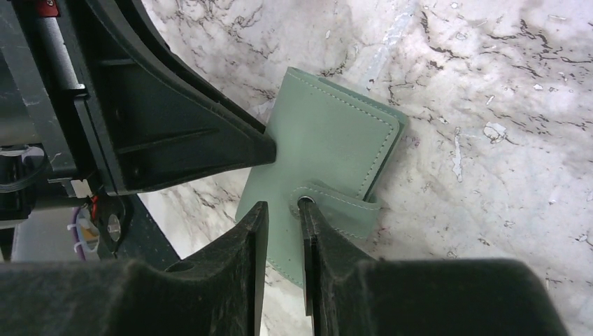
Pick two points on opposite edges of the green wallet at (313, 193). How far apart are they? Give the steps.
Real size ≈ 10.9 cm
Opposite edges: (284, 276), (350, 91)
Size in pixels = √((350 − 284)² + (276 − 91)²) = 196 px
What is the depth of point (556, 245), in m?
0.113
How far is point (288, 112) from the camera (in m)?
0.166
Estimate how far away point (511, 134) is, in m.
0.120
